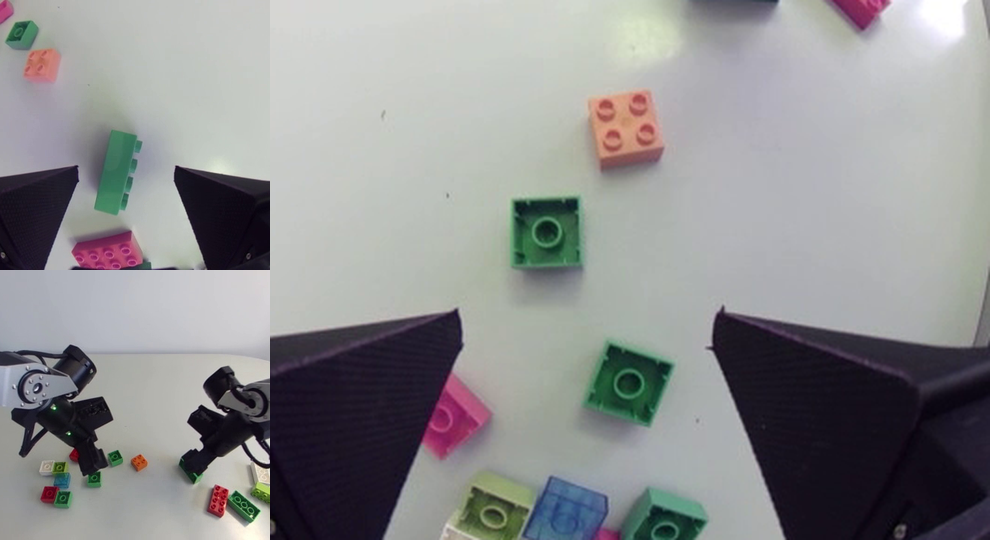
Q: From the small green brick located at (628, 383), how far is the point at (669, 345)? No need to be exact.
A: 3 centimetres.
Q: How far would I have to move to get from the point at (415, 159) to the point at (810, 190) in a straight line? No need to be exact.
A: 21 centimetres.
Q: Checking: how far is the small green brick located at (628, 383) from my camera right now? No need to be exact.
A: 19 centimetres.
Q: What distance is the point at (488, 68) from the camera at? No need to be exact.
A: 21 centimetres.
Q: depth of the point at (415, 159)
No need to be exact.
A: 20 centimetres.
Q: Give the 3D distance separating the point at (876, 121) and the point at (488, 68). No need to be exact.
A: 24 centimetres.
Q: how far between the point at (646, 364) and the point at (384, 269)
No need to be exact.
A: 14 centimetres.
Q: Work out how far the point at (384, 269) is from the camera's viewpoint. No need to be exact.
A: 20 centimetres.
